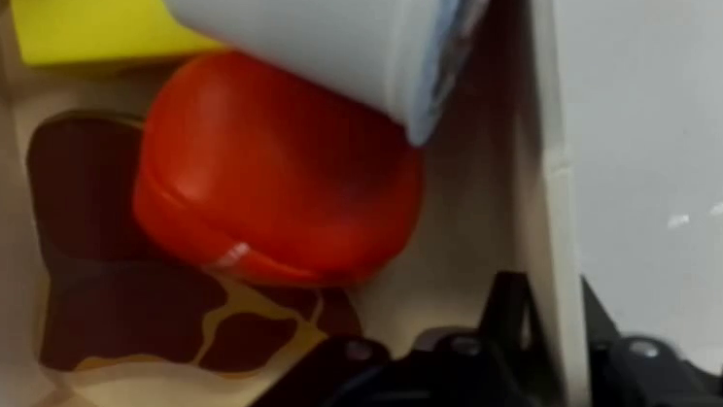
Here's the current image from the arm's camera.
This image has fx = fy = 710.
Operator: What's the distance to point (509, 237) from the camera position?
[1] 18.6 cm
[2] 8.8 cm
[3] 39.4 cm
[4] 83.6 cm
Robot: 1
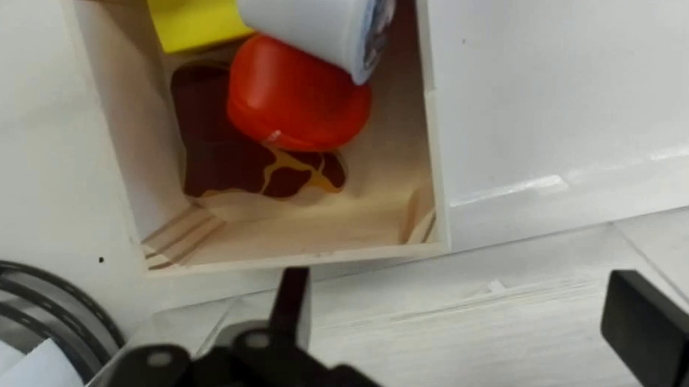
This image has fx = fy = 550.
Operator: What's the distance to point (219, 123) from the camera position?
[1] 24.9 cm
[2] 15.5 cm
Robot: 1
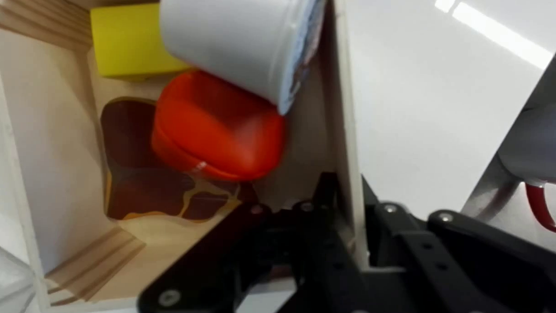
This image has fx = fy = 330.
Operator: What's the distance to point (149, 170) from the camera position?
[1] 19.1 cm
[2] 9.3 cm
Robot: 1
